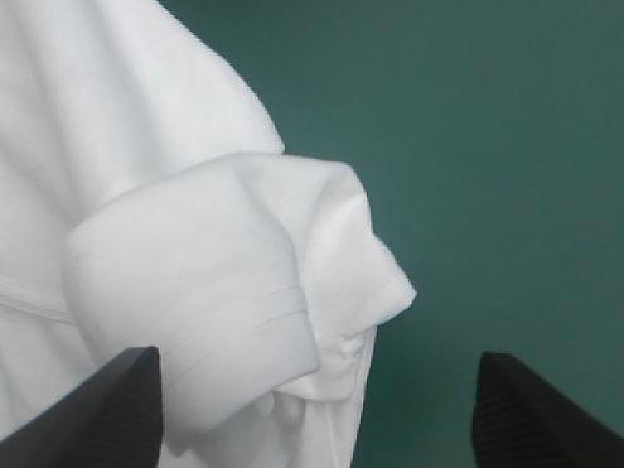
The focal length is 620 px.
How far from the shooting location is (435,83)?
0.241 meters

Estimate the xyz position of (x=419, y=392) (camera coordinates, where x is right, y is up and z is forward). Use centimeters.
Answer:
(3.9, -5.8, 22.8)

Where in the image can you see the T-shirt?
(226, 299)

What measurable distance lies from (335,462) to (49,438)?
0.506 feet

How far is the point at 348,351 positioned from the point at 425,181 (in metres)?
0.075

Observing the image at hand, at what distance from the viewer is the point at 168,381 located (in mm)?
171

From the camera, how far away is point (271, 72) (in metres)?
0.242

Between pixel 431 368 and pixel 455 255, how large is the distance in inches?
1.69

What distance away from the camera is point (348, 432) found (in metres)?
0.222

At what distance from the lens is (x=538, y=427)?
9.2cm

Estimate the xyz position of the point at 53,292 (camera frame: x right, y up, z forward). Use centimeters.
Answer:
(-9.5, -2.1, 23.0)

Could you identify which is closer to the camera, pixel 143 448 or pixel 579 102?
pixel 143 448

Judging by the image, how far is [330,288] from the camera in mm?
201

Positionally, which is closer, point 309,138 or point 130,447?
point 130,447

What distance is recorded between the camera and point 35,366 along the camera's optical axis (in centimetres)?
22.9

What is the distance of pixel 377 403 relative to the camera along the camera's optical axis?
228mm

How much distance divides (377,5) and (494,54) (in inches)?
1.94
